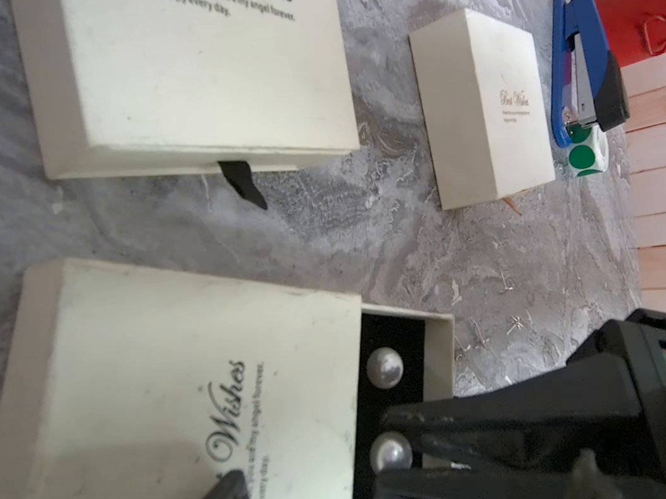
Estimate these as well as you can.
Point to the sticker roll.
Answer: x=585, y=157
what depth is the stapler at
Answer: Around 35.1 cm
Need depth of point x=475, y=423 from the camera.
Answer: Around 12.9 cm
